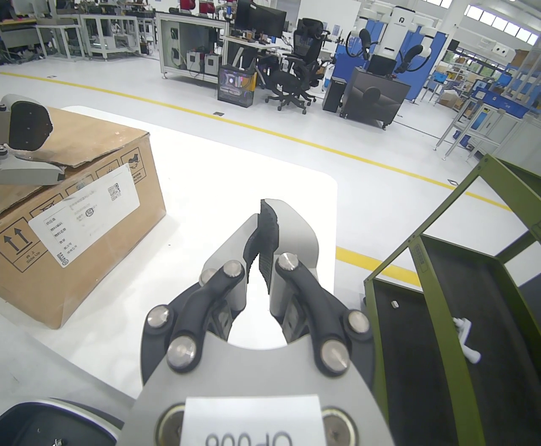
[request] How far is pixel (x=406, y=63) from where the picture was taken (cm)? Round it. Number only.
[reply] 280
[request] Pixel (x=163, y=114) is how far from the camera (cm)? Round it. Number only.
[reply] 224
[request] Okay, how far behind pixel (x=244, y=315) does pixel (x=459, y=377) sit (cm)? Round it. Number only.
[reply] 13
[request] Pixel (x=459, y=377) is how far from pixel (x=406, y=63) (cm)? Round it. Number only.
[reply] 396
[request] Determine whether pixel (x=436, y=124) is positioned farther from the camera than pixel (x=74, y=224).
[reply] yes
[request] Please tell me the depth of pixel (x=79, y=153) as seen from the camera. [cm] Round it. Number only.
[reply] 22
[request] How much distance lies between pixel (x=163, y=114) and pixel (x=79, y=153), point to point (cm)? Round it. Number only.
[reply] 246
